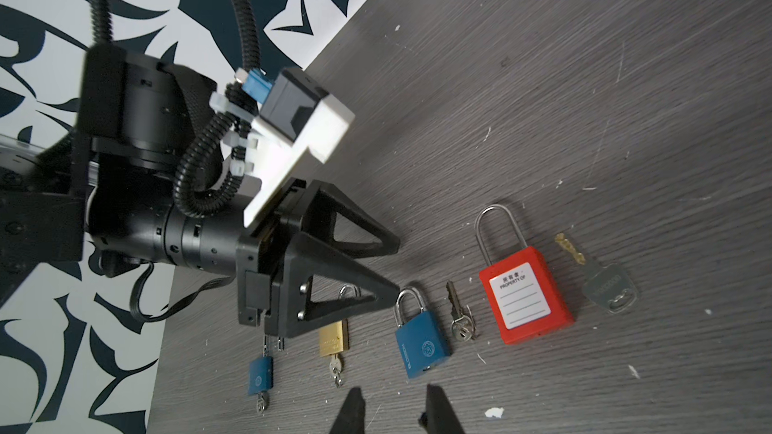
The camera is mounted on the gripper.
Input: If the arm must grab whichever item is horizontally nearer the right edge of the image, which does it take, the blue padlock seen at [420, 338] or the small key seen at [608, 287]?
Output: The small key.
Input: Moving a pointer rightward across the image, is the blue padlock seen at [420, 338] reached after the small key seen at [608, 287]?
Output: No.
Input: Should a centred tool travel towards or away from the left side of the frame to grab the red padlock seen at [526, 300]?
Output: Away from.
